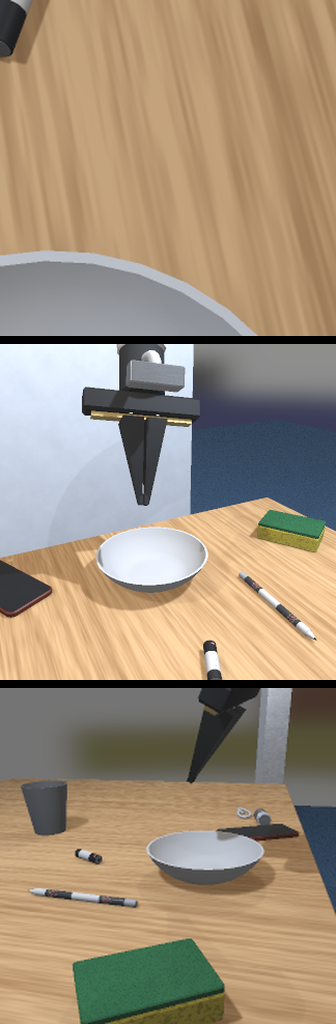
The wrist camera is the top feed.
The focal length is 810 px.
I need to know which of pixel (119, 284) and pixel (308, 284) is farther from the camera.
Pixel (308, 284).
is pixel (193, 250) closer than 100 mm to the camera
No.
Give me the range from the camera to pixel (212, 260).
272 mm.
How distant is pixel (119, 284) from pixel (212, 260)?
50 mm.
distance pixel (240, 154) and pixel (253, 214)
22 mm.
